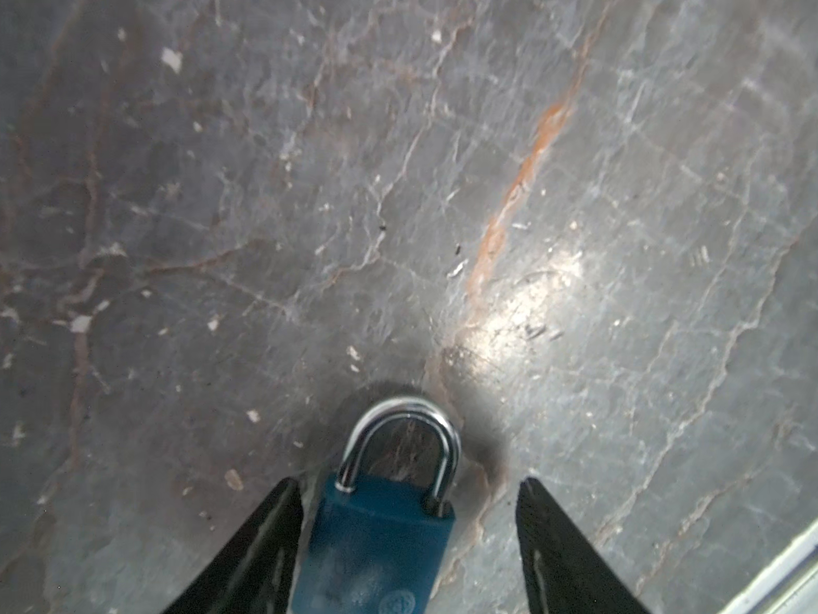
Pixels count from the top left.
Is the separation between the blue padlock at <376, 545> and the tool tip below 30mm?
yes

